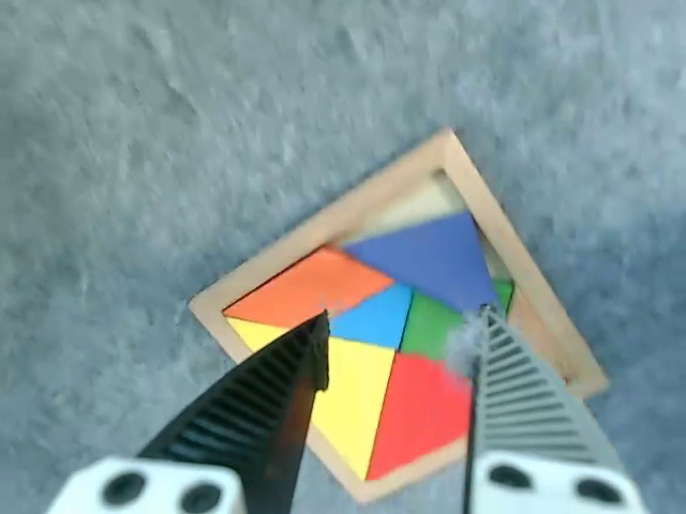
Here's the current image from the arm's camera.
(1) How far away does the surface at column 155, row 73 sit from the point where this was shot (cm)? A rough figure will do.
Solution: about 17 centimeters
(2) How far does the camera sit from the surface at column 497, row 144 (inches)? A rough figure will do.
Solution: about 7 inches
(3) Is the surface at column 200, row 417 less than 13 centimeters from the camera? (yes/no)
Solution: yes
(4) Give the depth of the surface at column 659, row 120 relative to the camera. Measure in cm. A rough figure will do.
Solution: about 16 centimeters
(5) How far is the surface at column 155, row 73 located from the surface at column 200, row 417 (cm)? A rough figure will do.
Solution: about 13 centimeters
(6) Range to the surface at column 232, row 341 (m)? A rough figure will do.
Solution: about 0.20 meters
